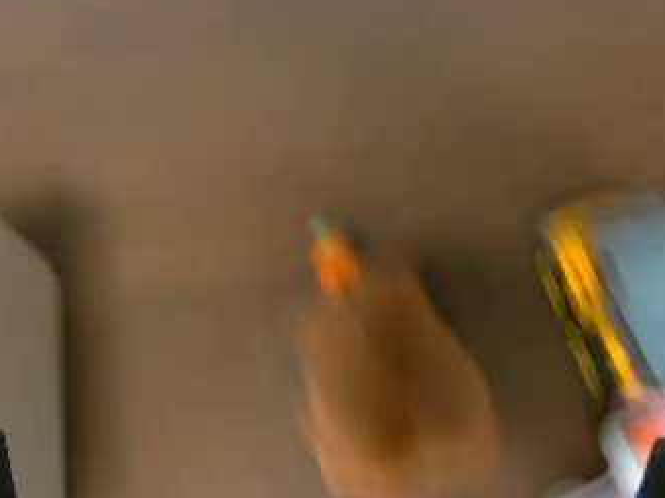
Question: depth from camera for pixel [316, 31]
(Unit: cm) Return JSON.
Answer: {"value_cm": 47.3}

Question: depth from camera for pixel [110, 413]
(Unit: cm) Return JSON.
Answer: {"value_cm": 36.3}

Question: depth from camera for pixel [643, 92]
(Unit: cm) Return JSON.
Answer: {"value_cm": 41.9}

Question: depth from camera for pixel [387, 350]
(Unit: cm) Return JSON.
Answer: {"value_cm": 31.9}

Question: depth from camera for pixel [169, 188]
(Unit: cm) Return JSON.
Answer: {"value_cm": 42.6}

